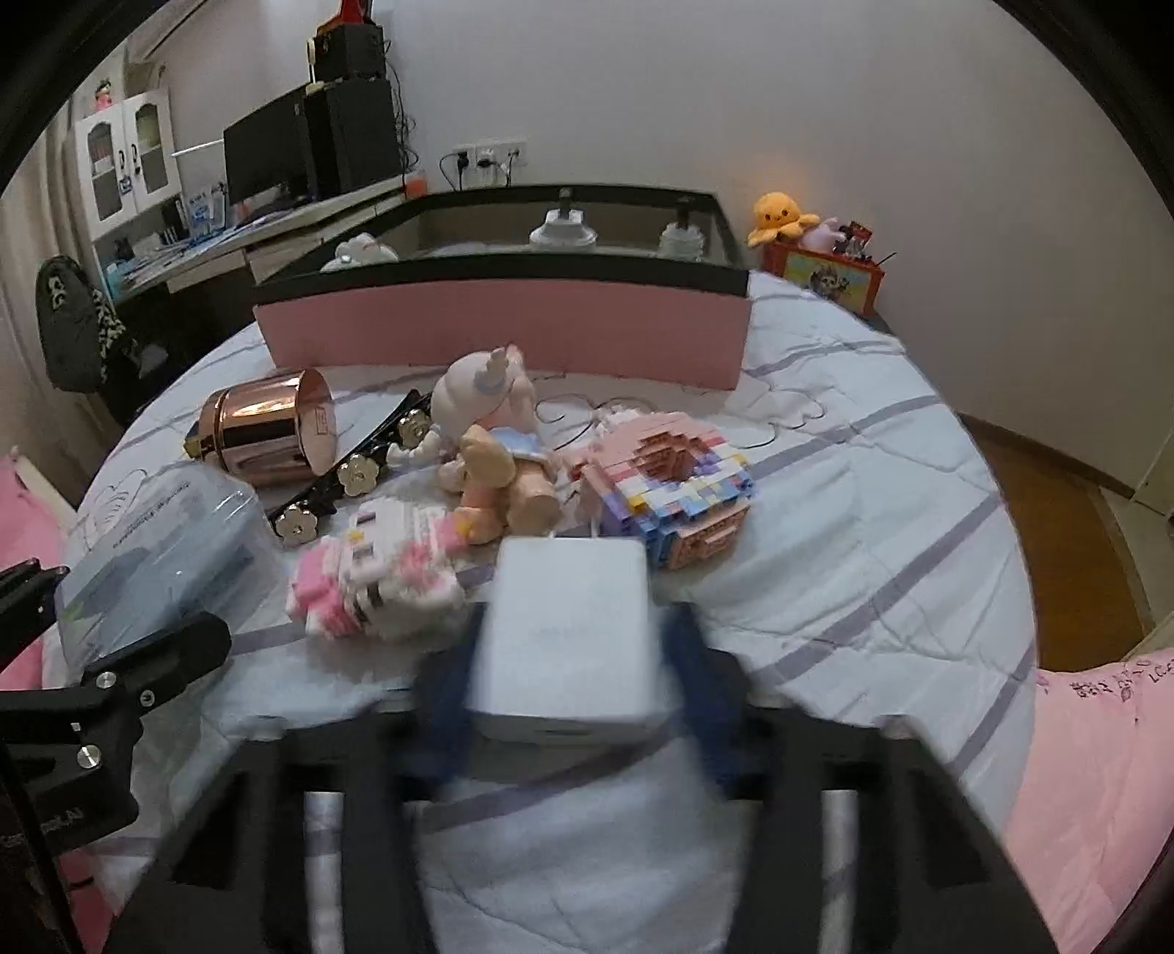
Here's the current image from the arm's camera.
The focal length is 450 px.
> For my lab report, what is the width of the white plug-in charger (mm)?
approximately 39 millimetres
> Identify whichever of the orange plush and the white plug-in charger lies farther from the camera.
the orange plush
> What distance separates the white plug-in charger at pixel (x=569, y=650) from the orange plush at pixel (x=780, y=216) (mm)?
approximately 1214 millimetres
